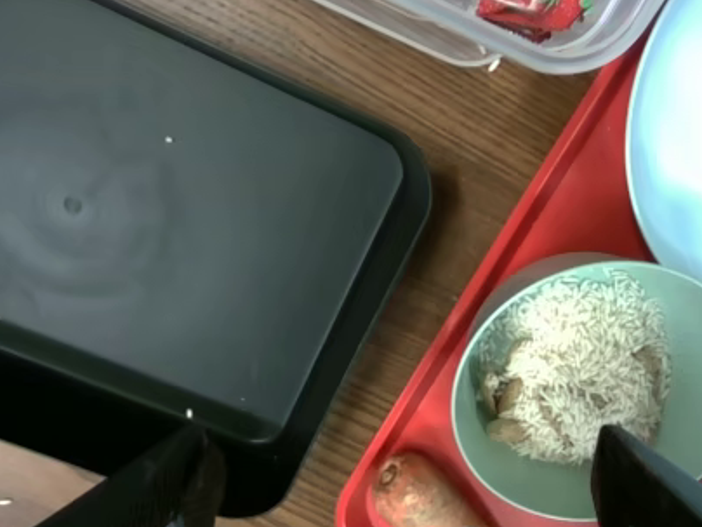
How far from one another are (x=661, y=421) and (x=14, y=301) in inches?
11.81

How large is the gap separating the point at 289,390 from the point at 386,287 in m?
0.091

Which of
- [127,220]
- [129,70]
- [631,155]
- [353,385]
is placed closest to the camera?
[631,155]

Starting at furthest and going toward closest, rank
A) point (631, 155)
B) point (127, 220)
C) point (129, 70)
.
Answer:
point (127, 220) → point (129, 70) → point (631, 155)

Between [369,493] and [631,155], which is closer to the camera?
[631,155]

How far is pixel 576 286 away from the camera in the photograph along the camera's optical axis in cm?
24.2

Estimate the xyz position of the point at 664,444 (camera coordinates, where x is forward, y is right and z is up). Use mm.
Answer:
(240, 140, -81)

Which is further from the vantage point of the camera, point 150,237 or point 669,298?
point 150,237

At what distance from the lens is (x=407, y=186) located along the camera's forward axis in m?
0.237

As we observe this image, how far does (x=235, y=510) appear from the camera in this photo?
25.6cm

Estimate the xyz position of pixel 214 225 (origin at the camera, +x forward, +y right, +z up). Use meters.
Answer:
(0.252, -0.058, 0.017)

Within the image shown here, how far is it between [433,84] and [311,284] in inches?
4.00

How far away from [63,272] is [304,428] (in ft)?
0.425

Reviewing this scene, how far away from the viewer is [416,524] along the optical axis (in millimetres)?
257

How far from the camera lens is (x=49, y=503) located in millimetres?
321

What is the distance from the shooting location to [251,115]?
9.23 inches

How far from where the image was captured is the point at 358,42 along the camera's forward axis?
0.223 m

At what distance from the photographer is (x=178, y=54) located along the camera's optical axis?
22.9 centimetres

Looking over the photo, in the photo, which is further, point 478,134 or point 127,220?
point 127,220

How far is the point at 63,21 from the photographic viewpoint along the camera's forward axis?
0.750ft

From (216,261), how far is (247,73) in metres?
0.082

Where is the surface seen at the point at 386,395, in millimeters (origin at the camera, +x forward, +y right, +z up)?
(278, 18, -65)

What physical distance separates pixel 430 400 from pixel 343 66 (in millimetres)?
160
